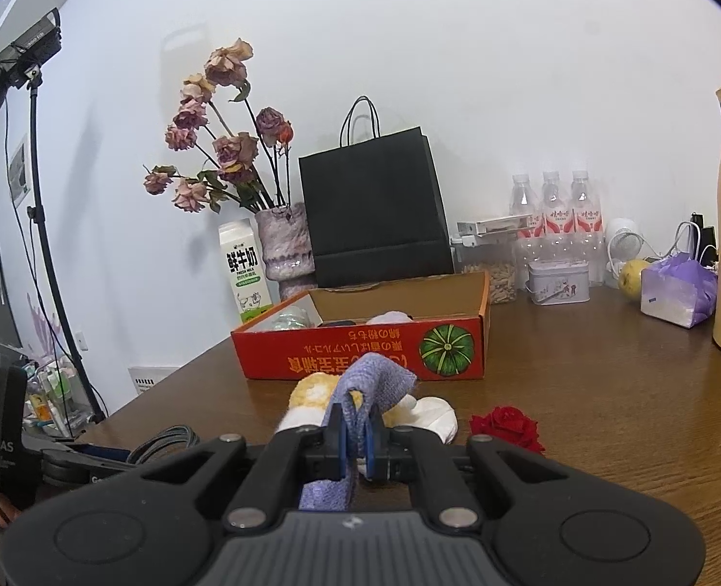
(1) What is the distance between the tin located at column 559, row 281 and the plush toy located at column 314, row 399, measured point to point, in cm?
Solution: Close to 45.9 cm.
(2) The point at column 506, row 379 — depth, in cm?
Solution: That's 35.2 cm.
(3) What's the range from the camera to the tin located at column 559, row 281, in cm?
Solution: Its depth is about 53.2 cm.
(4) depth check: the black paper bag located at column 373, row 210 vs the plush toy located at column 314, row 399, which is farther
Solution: That would be the black paper bag.
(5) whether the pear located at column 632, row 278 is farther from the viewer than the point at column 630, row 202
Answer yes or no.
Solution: no
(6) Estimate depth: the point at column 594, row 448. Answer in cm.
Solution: The camera is 21.4 cm from the point at column 594, row 448.
